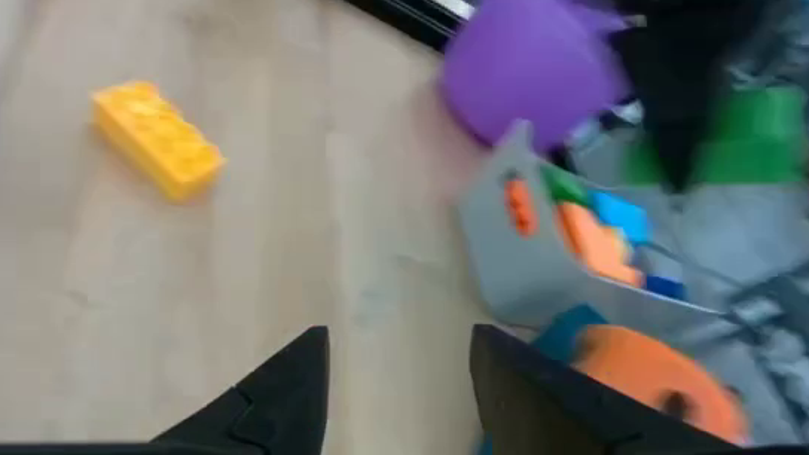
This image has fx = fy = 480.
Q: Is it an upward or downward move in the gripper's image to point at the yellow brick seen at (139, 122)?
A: It's up.
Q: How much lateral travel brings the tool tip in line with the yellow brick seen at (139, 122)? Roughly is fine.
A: 0.12 metres to the left, more or less.
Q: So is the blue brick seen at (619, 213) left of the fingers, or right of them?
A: Right, that's it.
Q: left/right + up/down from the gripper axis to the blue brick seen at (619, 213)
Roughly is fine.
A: You'd move 0.21 metres to the right and 0.04 metres down.
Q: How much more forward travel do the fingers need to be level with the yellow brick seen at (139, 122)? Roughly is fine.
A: 0.15 metres ahead.
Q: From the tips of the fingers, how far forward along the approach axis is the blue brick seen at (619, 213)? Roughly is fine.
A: 0.28 metres from the fingertips.
